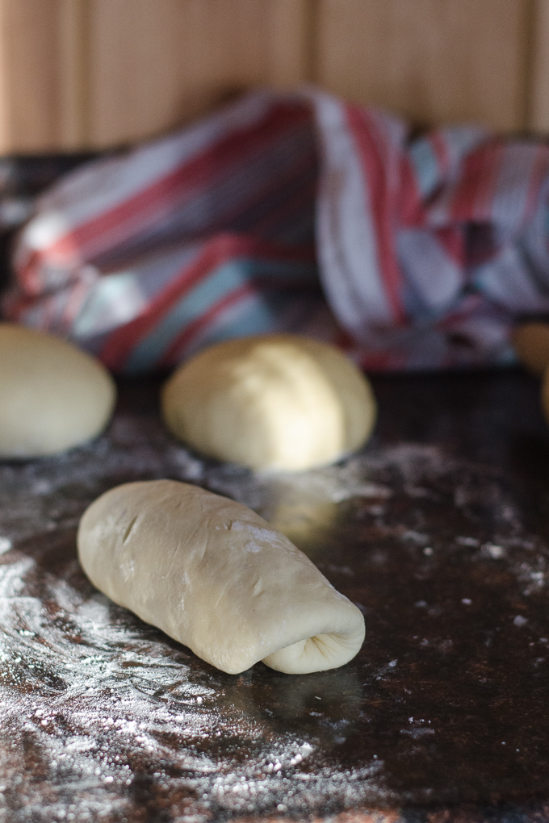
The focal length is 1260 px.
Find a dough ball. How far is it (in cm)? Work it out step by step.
Pixel: (215, 578)
Edge pixels: (85, 511), (356, 653)
Size in pixels = sqrt((356 - 85)^2 + (653 - 511)^2) = 306 px
Physical size ≈ 12.5 cm
Depth = focal length * physical size / size in pixels = 1260 * 12.5 / 306 = 51.5 cm
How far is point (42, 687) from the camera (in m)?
0.487
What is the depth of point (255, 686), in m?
0.492
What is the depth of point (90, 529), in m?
0.571
